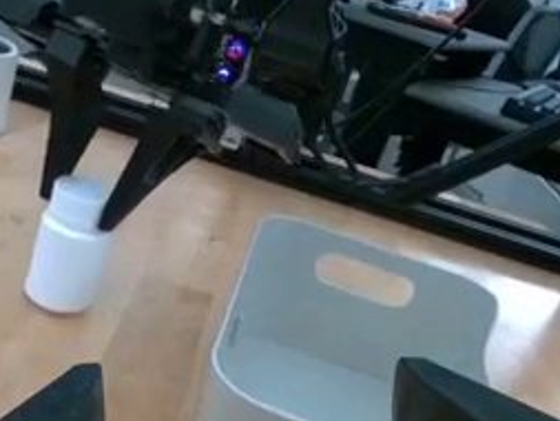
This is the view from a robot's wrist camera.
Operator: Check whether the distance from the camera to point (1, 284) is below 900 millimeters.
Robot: yes
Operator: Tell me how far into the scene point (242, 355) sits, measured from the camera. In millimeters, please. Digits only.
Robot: 420
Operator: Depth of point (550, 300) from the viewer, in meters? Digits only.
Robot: 0.696
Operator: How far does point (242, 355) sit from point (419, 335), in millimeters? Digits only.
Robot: 103
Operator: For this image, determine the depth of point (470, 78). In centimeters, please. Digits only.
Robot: 143.4
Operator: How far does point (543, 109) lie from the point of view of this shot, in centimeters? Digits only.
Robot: 115.7
